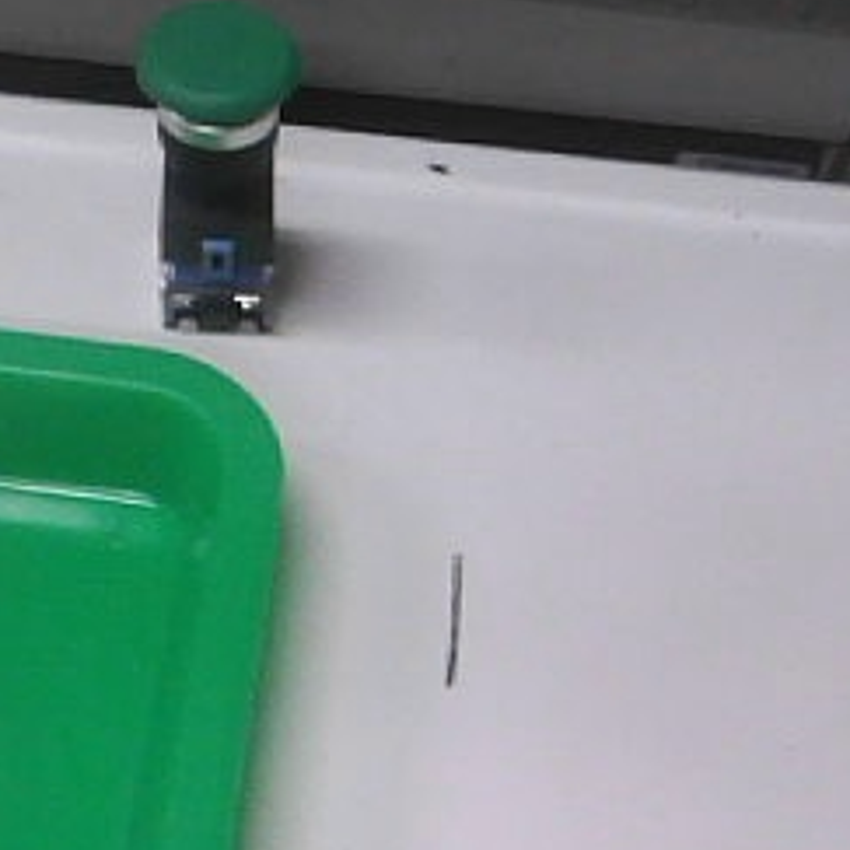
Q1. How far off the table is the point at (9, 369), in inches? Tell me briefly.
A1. It's 1.2 inches up.

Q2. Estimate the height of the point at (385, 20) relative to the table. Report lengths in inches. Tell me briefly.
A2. Its height is 1.3 inches.

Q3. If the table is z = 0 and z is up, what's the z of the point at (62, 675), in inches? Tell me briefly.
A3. Its height is 0.0 inches.

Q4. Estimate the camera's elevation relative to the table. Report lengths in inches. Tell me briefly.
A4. The camera is at 13.0 inches.

